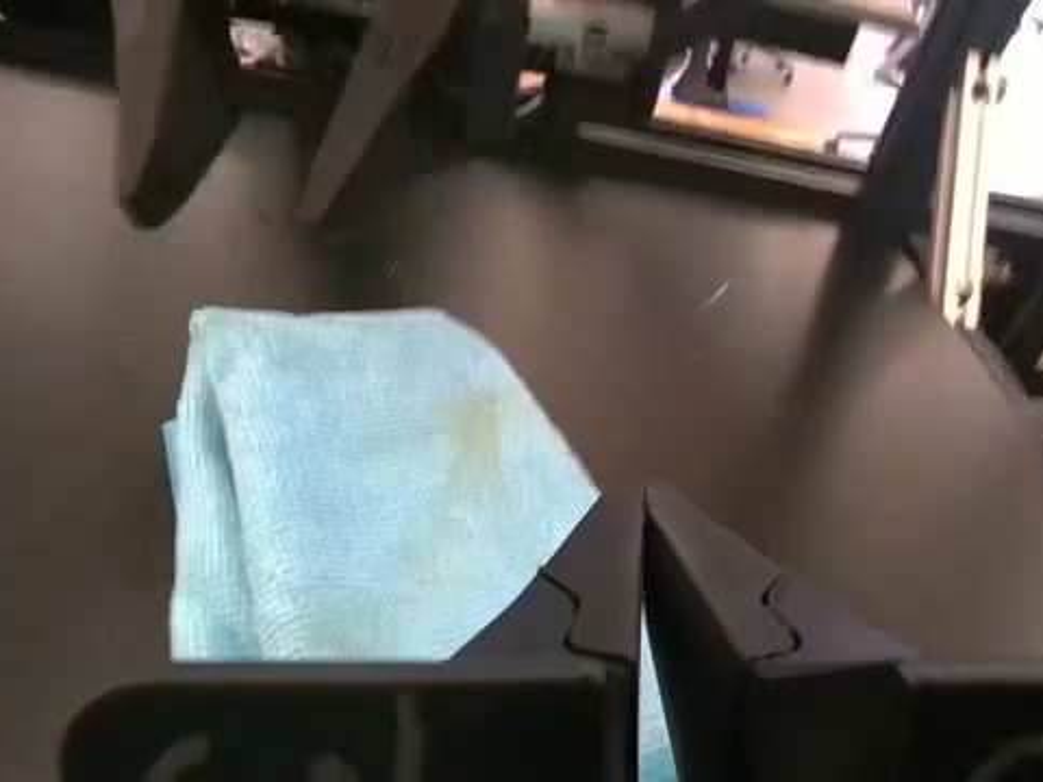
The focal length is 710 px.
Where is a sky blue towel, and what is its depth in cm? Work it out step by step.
Location: (377, 518)
Edge pixels: (172, 484), (589, 484)
Size in the image = 589 - 172 = 417 px
Physical size ≈ 10.8 cm
Depth = focal length × physical size / size in the image = 710 × 10.8 / 417 = 18.4 cm
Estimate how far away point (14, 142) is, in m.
0.325
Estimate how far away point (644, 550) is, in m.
0.085
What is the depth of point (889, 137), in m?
0.412
